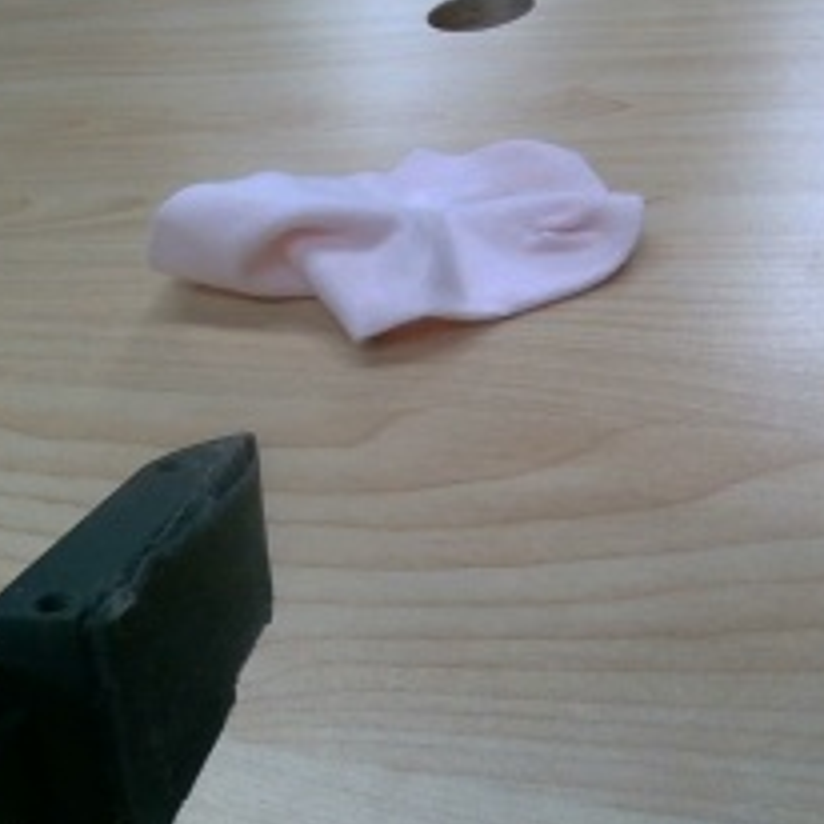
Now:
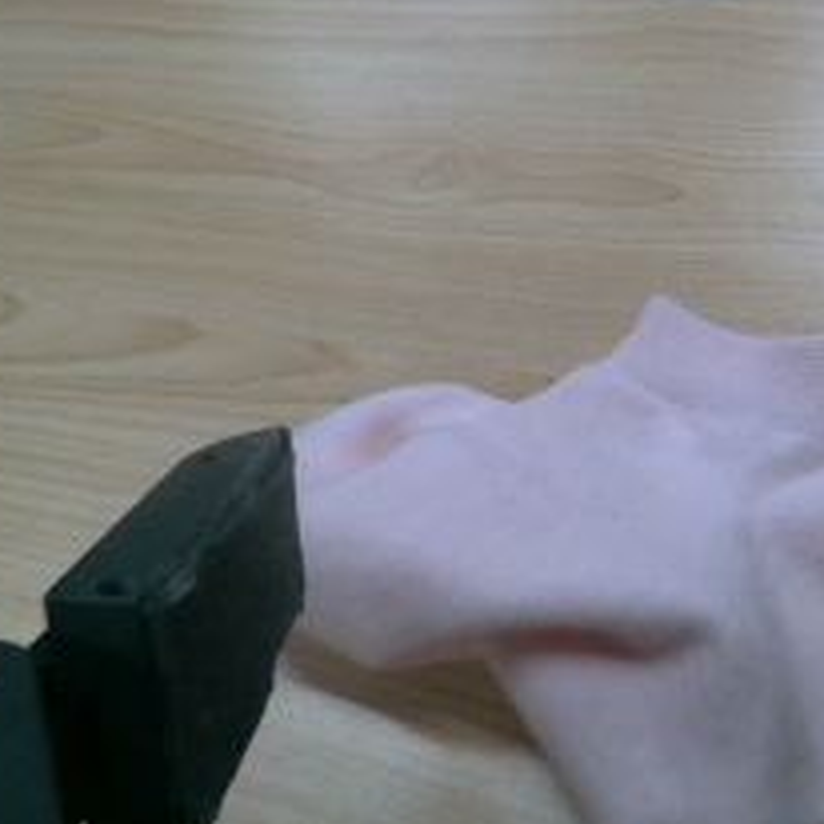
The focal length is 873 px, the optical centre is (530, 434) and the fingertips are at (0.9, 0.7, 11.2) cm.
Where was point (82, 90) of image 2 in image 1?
[72, 104]
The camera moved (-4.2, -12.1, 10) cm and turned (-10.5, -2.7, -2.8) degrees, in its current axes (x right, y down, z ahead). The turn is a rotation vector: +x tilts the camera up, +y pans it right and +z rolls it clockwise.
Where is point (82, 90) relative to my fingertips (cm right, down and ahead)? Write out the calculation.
Same point in image 1: (72, 104)
Lens distortion: small
Corrected for the turn = (72, 104) rotated by (10.5, 2.7, 2.8) degrees = (105, -107)
Parallax in y = -107 − 90 = -197 px
Pixels from centre = -107 − 434 = -541 px
Depth = (focal length × move down − pixels from centre × move ahead) ÷ parallax = (873 × (-12.1) − (-541) × 10) ÷ (-197) = (-10563.3 − (-5410)) ÷ (-197) = -5153.3 ÷ (-197) = 26.2 cm
Right of the camera ≈ -13.5 cm
Down from the camera ≈ -10.5 cm
From the fingertips = (right, down, depth) − fingertips = (-13.5, -10.5, 26.2) − (0.9, 0.7, 11.2) = (-14.4, -11.2, 15.0) cm
Would closing now pinch that exact spot? no
